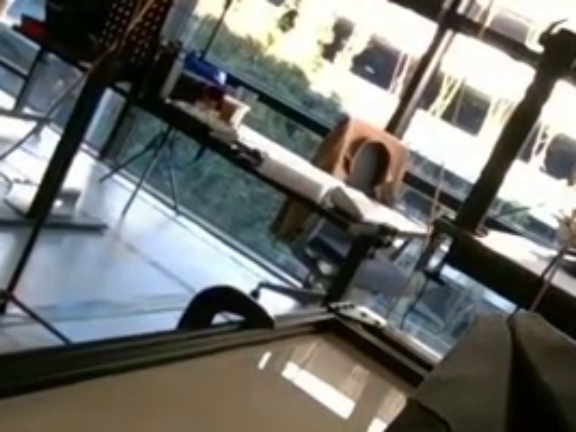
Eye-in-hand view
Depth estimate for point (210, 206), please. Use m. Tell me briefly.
Estimated at 3.88m.
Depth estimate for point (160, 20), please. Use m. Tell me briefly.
Estimated at 2.38m.
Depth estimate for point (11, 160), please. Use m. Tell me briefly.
Estimated at 3.49m.
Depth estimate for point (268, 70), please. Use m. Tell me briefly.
Estimated at 3.93m.
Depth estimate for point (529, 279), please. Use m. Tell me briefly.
Estimated at 1.07m.
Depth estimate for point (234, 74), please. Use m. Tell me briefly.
Estimated at 4.02m.
